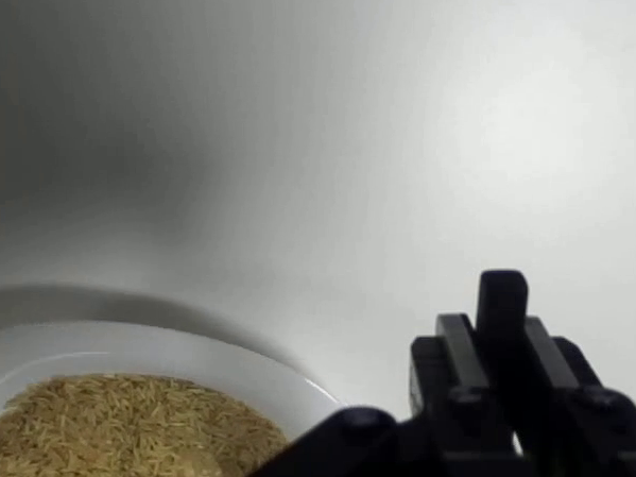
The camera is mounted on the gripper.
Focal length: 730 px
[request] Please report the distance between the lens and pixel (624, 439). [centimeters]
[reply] Pixel (624, 439) sits about 11.1 cm away.
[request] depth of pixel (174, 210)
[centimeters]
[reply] Depth: 32.1 cm.
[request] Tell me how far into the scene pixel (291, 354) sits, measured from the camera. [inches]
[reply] Somewhere near 13.4 in.
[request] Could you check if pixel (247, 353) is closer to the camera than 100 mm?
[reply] no
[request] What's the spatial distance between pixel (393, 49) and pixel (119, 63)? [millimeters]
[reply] Best guess: 114 mm.
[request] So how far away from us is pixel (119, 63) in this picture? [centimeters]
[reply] That's 30.6 cm.
